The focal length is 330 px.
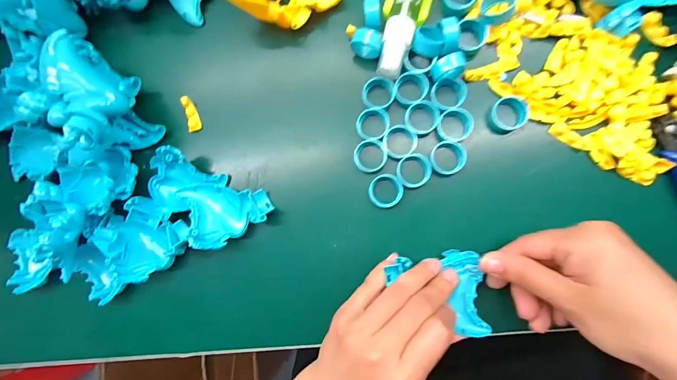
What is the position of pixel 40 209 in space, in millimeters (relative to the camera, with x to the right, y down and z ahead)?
(-246, 16, 269)

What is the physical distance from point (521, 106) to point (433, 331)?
0.178m

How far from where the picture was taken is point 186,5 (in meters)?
0.293

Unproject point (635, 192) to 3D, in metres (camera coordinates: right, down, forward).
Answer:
(0.221, 0.002, 0.243)

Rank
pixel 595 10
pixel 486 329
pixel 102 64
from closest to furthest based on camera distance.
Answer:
pixel 486 329, pixel 595 10, pixel 102 64

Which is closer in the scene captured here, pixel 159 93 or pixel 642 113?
pixel 642 113

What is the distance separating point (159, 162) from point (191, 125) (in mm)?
42

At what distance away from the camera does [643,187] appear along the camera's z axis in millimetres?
241

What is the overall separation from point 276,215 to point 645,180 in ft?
0.934

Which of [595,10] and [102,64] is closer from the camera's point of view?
[595,10]

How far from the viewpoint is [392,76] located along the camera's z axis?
0.839 feet

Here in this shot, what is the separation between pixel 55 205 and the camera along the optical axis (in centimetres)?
26.7

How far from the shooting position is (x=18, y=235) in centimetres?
30.1

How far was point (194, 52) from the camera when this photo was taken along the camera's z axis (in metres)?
0.299

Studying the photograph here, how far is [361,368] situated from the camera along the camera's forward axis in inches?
8.20

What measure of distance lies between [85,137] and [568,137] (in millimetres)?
367

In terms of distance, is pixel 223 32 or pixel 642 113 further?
pixel 223 32

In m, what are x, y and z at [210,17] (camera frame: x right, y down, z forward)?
(-0.117, -0.158, 0.298)

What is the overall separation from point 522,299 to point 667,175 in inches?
5.63

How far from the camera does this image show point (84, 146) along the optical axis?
0.824 ft

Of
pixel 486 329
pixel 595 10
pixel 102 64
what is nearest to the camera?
pixel 486 329

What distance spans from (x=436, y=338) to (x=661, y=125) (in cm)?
22.5

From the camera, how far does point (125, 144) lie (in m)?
0.286
